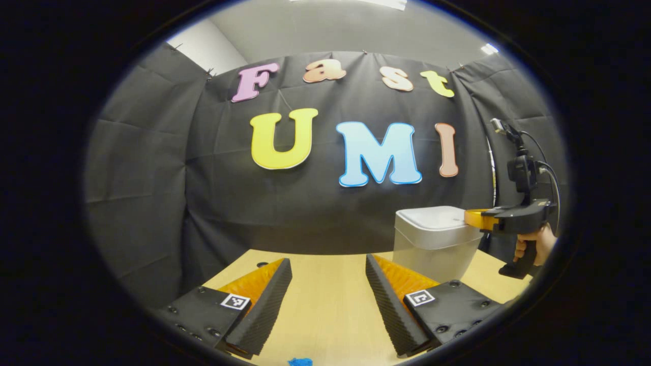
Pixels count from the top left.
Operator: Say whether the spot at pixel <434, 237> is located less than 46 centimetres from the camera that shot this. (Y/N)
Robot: Y
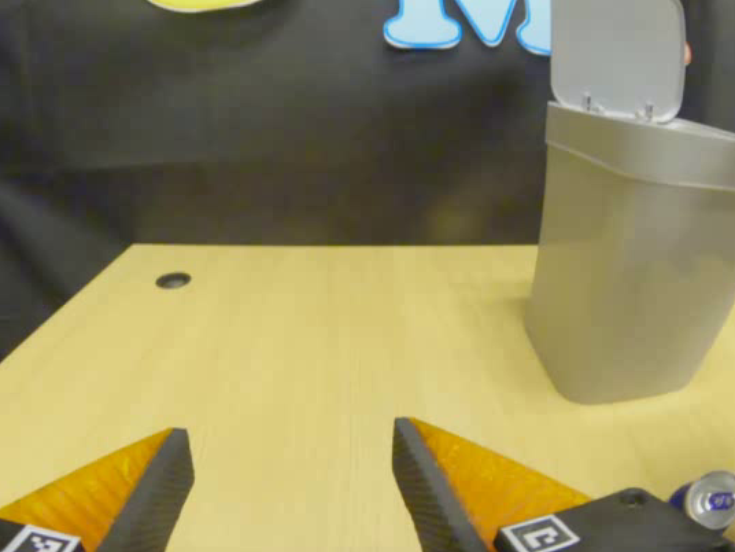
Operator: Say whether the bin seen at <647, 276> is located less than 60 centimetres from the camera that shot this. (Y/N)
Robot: Y
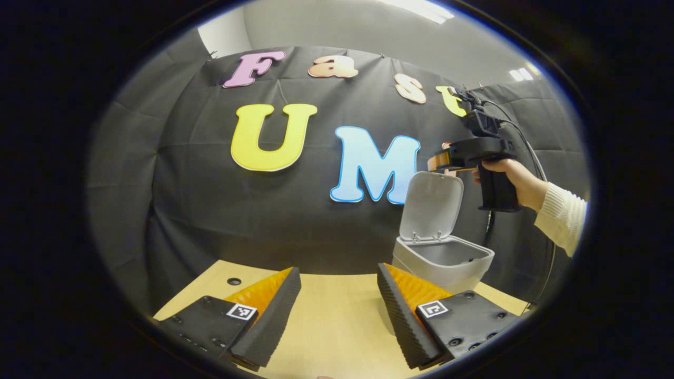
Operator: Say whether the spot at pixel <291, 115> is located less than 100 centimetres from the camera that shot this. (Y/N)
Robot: Y
